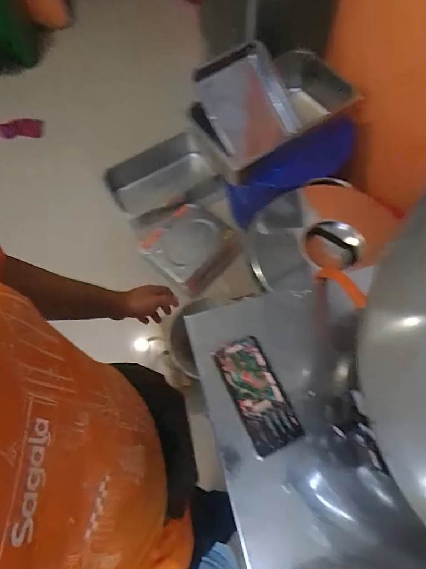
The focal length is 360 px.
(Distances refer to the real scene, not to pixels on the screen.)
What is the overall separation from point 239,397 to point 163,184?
4.589 ft

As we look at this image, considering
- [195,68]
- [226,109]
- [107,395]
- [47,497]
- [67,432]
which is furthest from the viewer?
[226,109]

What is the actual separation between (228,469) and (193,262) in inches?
33.97

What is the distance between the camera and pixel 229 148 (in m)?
1.243

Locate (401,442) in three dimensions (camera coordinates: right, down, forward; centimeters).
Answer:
(21.1, 17.6, 40.7)

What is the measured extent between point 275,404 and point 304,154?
3.304ft

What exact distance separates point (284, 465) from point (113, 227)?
47.79 inches

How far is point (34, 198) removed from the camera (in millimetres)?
1742

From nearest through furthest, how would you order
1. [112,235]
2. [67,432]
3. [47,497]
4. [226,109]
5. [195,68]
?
[47,497] → [67,432] → [195,68] → [226,109] → [112,235]

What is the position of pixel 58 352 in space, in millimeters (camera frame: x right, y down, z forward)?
(-139, 61, 327)

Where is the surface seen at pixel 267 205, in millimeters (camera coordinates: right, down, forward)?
(223, -322, 1480)

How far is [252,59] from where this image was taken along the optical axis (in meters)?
1.256

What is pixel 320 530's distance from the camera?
756 millimetres

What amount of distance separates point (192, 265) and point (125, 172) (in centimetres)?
67.8

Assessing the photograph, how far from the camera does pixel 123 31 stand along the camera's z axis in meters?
1.310

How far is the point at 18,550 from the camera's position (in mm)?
228

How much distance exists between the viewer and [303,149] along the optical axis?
1272mm

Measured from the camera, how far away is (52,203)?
67.63 inches

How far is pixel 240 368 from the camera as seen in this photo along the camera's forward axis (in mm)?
548

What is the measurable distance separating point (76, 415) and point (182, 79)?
1.229 meters

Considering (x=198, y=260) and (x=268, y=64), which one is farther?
(x=198, y=260)

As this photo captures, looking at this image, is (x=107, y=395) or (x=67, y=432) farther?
(x=107, y=395)

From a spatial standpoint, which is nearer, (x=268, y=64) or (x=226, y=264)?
(x=268, y=64)
